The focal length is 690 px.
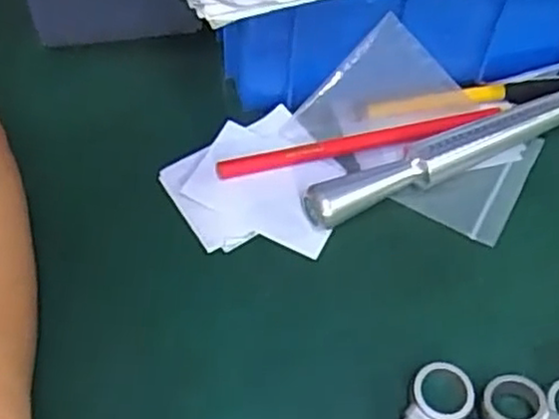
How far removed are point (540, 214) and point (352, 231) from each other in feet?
0.327

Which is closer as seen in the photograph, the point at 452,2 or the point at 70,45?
the point at 452,2

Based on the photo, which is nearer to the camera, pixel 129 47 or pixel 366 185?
pixel 366 185

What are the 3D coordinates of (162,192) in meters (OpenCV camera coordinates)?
(-0.058, -0.008, 0.350)

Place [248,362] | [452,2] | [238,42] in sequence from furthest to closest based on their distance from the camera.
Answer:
[238,42] → [452,2] → [248,362]

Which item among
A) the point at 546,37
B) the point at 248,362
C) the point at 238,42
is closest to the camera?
the point at 248,362

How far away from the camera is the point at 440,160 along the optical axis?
13.53 inches

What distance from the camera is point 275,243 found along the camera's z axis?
0.335 m

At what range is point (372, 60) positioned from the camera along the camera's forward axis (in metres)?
0.348

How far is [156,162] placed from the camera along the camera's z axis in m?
0.354

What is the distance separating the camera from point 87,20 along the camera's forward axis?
386 millimetres

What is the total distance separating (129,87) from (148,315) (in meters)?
0.136

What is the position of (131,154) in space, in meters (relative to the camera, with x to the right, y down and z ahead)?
(-0.075, -0.027, 0.354)

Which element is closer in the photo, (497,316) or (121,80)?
(497,316)

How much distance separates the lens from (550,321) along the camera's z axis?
1.033 ft

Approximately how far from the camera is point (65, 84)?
1.260ft

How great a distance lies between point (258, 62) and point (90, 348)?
204 millimetres

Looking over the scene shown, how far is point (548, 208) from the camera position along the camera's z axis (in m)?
0.352

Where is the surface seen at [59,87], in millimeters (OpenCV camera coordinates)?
(-119, -66, 383)

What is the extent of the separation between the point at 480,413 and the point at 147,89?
0.788 ft

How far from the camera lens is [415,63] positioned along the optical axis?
35.6 centimetres

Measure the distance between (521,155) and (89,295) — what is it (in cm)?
23.3

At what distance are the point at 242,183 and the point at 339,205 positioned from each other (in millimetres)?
52
